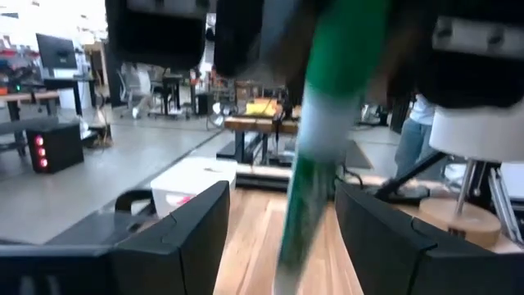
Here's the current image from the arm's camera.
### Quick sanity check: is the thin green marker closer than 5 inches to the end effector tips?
Yes.

